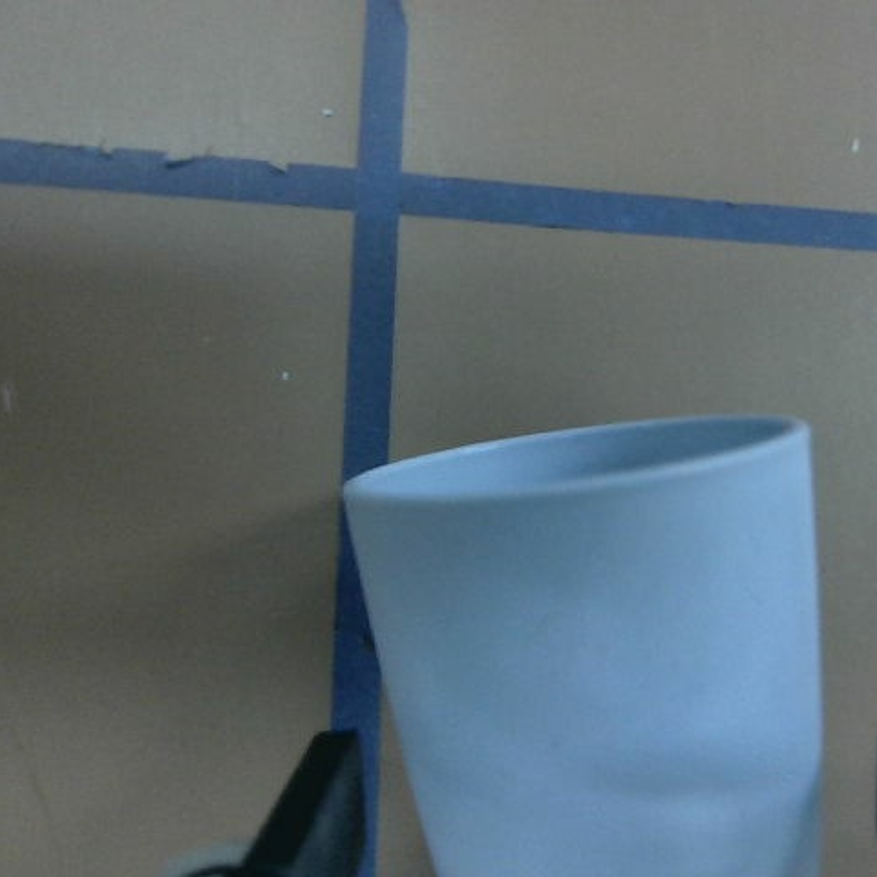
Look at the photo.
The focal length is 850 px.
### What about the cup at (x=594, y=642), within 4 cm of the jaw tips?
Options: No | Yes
Yes

